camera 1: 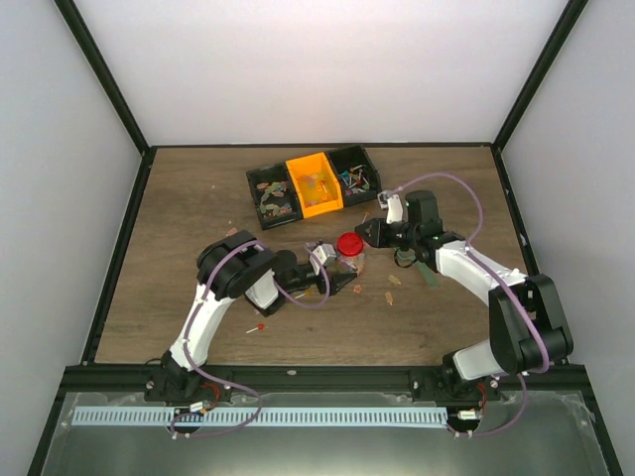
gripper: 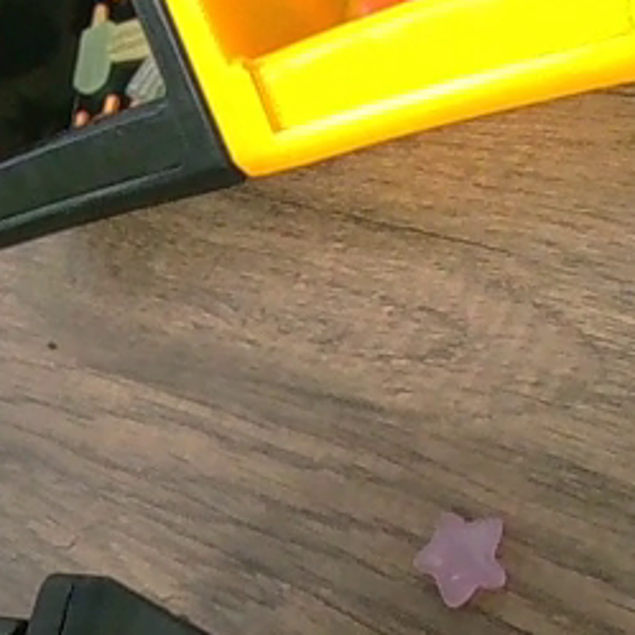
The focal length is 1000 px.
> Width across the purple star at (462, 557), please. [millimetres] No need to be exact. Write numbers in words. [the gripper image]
Nineteen millimetres.
